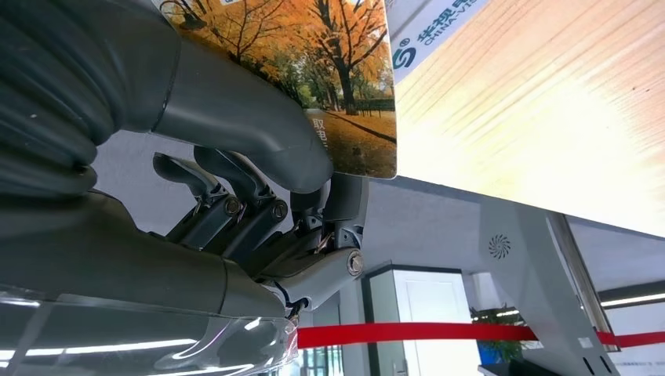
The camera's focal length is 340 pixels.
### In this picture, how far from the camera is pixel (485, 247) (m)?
1.364

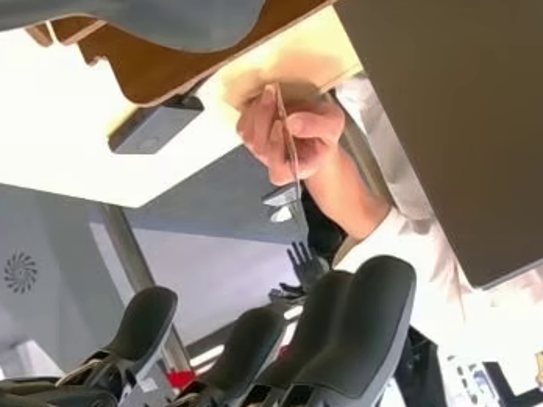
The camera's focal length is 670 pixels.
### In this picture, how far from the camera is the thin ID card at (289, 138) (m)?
0.606

